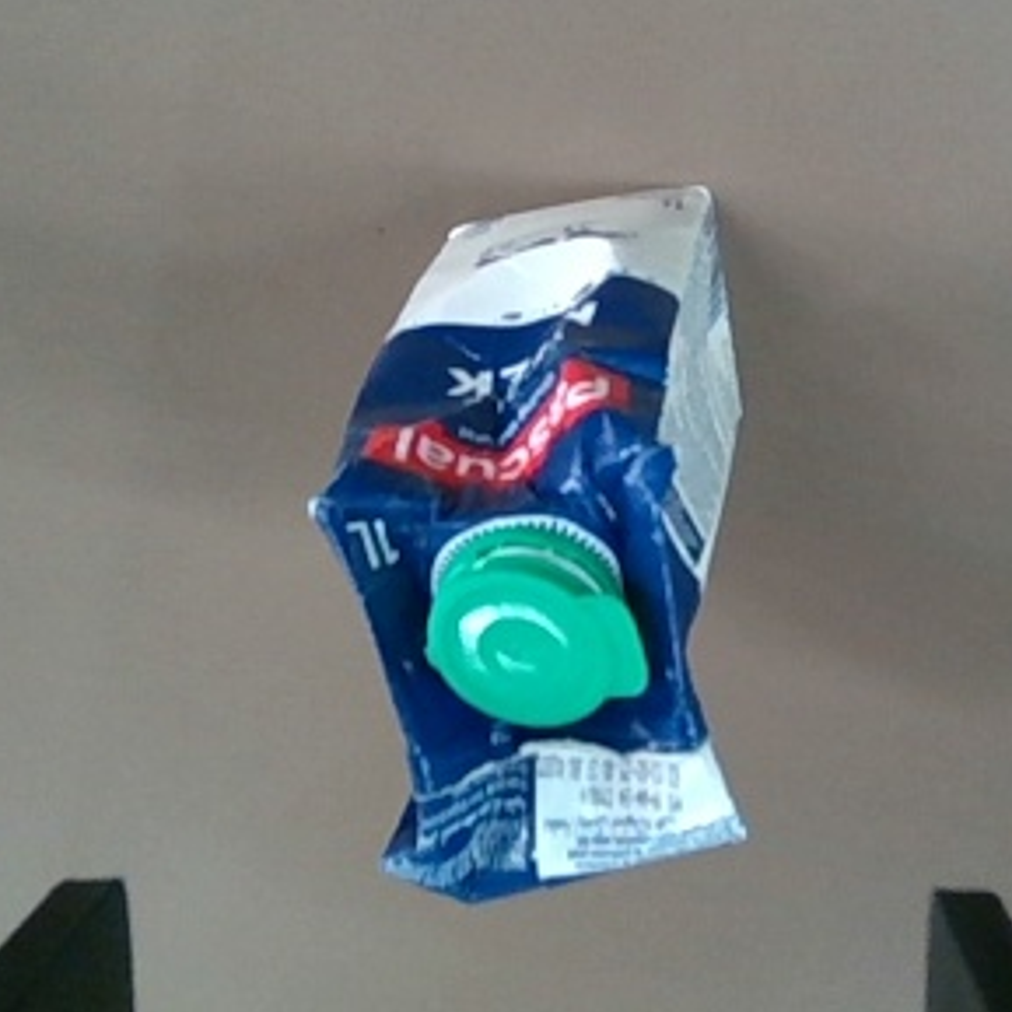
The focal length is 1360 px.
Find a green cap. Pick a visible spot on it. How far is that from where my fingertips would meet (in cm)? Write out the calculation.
Where the fingertips would meet: pixel (542, 922), depth ≈ 16.4 cm
Green cap: pixel (534, 635), depth ≈ 20.7 cm
Forward = object depth - fingertip depth = 20.7 - 16.4 = 4.3 cm
Right of the fingertips ≈ -0.4 cm
Down from the fingertips ≈ -2.8 cm
Total distance = sqrt(forward^2 + right^2 + down^2) = sqrt(4.3^2 + (-0.4)^2 + (-2.8)^2) = 5.1 cm
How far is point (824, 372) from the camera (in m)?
0.394
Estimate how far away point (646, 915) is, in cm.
47.5
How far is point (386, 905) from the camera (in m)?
0.479
